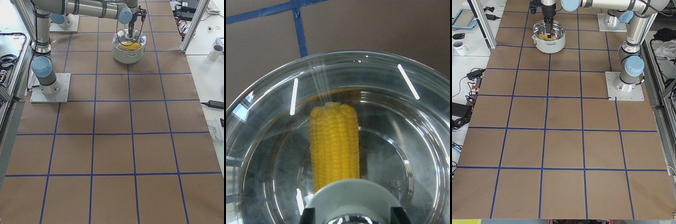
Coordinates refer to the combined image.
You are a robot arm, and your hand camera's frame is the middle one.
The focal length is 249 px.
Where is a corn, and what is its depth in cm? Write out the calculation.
Location: (334, 145)
Edges: (309, 147), (359, 145)
Span in pixels = sqrt((359 - 309)^2 + (147 - 145)^2) = 50 px
True span ≈ 4.9 cm
Distance from the camera = focal length * true span / span in pixels = 249 * 4.9 / 50 = 24.4 cm
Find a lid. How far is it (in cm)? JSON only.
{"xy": [257, 161], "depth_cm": 23.1}
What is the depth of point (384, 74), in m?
0.193
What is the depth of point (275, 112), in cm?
21.6
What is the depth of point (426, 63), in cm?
31.4
